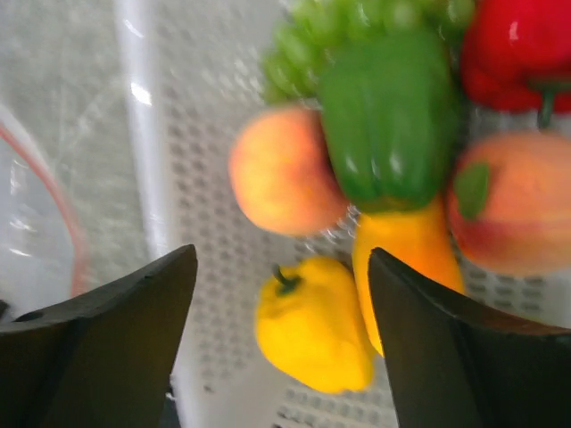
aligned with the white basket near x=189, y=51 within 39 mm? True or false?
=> False
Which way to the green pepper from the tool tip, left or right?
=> Right
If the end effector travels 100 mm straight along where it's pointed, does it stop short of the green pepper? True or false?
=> False
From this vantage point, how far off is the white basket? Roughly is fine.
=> 197 mm
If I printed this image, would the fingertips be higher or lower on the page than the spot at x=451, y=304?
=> Higher
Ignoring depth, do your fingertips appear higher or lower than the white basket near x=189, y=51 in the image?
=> Lower
